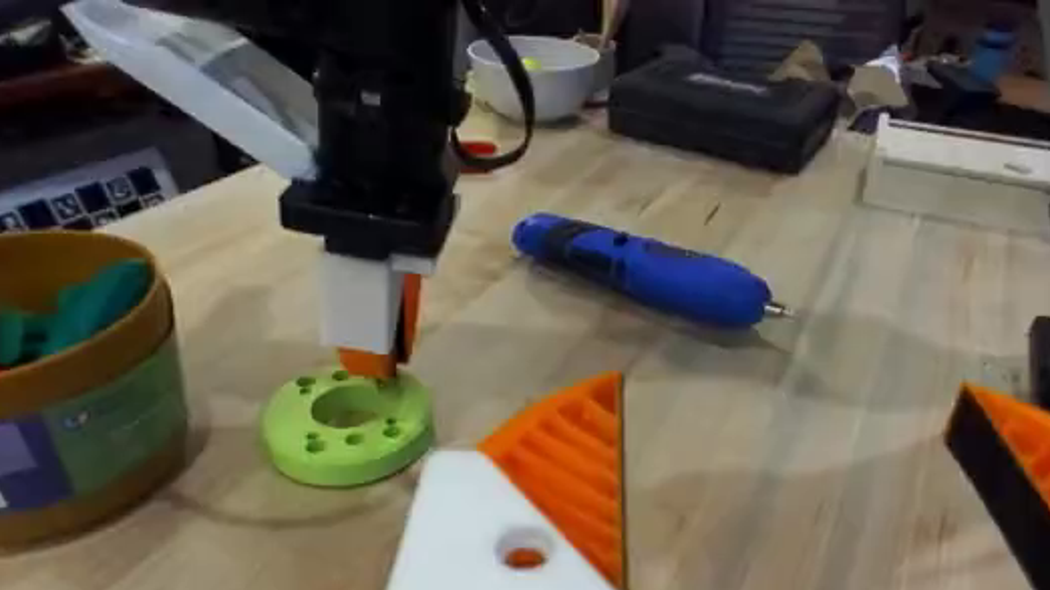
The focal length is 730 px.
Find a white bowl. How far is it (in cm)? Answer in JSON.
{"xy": [562, 89], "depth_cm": 81.6}
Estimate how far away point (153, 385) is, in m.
0.341
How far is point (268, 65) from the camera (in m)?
0.334
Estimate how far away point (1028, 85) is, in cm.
172.8
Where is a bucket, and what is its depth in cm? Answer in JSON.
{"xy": [83, 411], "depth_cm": 31.2}
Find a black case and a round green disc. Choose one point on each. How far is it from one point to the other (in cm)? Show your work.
Black case: at (690, 107), depth ~ 78.7 cm
Round green disc: at (346, 423), depth ~ 41.5 cm
Gap across the image ~ 38.9 cm
Depth gap = 78.7 - 41.5 = 37.2 cm
Total distance = sqrt(gap across the image**2 + depth gap**2) = sqrt(38.9**2 + 37.2**2) = 53.8 cm
